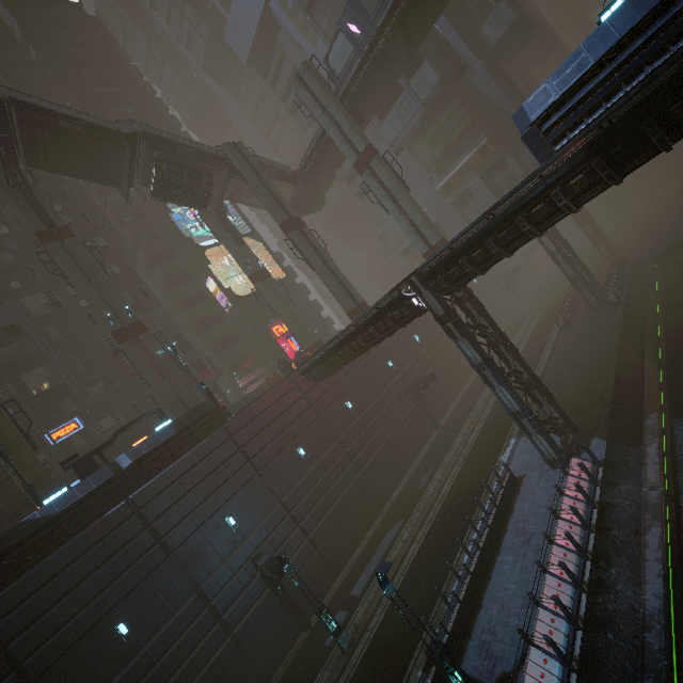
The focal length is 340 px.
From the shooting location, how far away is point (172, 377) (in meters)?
25.3

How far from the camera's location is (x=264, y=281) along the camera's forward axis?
109 ft

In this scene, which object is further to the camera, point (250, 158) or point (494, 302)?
point (494, 302)

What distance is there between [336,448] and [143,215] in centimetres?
3548

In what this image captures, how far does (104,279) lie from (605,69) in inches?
1181

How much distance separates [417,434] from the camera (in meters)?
30.1

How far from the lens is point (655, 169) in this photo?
50750 millimetres

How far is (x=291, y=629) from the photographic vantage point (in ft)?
62.9

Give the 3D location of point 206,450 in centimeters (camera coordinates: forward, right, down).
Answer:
(2042, -807, 654)

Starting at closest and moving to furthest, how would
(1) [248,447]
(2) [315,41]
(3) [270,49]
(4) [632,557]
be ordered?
(4) [632,557] → (1) [248,447] → (2) [315,41] → (3) [270,49]

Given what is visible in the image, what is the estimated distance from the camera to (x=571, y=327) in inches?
1214

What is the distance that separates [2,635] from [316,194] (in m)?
38.3

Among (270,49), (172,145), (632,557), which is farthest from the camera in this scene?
(270,49)

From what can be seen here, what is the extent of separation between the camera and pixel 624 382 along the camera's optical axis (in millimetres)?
20109

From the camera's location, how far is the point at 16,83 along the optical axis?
37.9 meters

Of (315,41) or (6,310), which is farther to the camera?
(315,41)

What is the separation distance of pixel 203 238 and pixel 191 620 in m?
34.4

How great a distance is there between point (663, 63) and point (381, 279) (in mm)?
53396

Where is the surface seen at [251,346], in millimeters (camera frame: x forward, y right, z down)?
(39281, -10373, 552)

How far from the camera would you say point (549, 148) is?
10820 mm

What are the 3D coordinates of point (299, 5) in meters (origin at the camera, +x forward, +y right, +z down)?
(37.44, -4.62, -36.79)

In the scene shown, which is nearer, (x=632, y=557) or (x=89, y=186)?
(x=632, y=557)

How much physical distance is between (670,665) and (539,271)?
63291 mm
